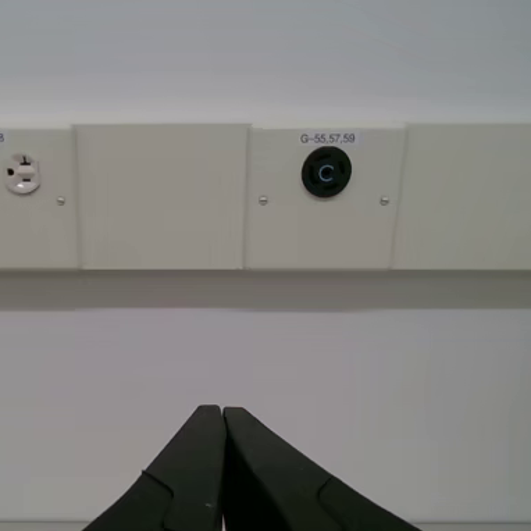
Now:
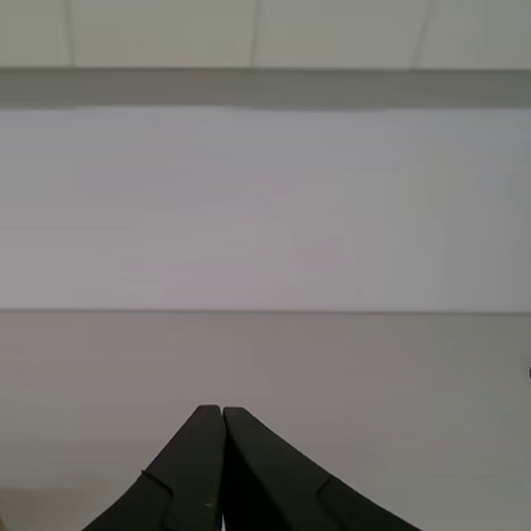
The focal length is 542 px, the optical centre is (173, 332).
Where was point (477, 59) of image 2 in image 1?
[449, 258]
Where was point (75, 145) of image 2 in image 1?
[78, 340]
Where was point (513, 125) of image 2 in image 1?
[495, 319]
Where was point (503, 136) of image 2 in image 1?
[488, 329]
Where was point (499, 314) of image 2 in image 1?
[526, 514]
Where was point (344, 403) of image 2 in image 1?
out of view
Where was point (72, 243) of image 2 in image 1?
[70, 439]
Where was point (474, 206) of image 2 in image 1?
[474, 396]
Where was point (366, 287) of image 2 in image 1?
[377, 484]
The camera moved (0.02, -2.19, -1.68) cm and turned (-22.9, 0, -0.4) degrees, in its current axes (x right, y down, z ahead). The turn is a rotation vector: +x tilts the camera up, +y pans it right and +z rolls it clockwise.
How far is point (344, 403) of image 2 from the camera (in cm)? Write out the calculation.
In image 1: out of view, so can't triangulate
Depth by eye ≈ 55.0 cm
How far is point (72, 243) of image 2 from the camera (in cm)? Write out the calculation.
In image 1: (70, 439)
Lens distortion: small
With the camera's turn undone = (70, 439) rotated by (22.9, 0, 0.4) degrees = (70, 219)
Parallax in y = 219 - 243 = -24 px
Pixels from centre = 219 - 332 = -113 px
Depth = (focal length · move down - pixels from centre · move ahead) / parallax = (542 · (-2.19) - (-113) · (-1.68)) / (-24) = (-1186.98 - 189.84) / (-24) = -1376.82 / (-24) = 57.4 cm
